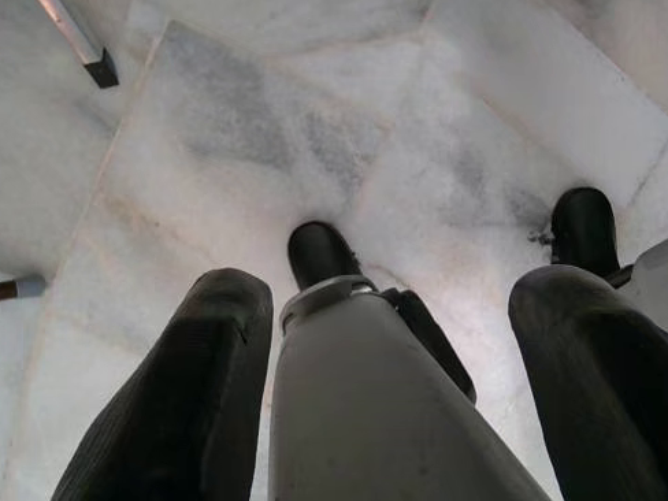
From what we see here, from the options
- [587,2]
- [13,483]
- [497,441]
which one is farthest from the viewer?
[13,483]

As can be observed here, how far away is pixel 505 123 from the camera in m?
0.618

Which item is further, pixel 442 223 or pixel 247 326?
pixel 442 223

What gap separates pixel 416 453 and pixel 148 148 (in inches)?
22.66

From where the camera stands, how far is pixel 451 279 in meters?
0.637

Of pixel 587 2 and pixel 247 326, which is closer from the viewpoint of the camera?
pixel 247 326

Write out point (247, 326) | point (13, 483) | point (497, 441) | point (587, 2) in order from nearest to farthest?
1. point (247, 326)
2. point (497, 441)
3. point (587, 2)
4. point (13, 483)

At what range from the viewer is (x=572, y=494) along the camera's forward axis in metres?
0.078

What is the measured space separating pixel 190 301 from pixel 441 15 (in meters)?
0.602

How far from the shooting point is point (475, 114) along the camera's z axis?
2.026 ft

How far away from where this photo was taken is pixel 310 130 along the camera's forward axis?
0.621 metres

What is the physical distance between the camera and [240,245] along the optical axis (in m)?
0.635

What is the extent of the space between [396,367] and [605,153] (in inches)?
22.30

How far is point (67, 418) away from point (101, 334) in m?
0.112

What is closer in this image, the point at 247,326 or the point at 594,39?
the point at 247,326

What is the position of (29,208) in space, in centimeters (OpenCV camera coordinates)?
(-34.1, -4.7, 63.5)

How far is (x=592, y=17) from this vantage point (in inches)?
23.81

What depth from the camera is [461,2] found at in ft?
1.984

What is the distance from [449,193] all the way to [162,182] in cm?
32.3

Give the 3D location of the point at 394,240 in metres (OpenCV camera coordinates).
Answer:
(0.070, -0.011, 0.633)

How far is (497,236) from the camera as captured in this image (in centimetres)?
63.2

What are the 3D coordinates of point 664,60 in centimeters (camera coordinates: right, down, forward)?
(37.3, -21.4, 61.0)

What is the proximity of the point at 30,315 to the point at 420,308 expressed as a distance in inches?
21.23
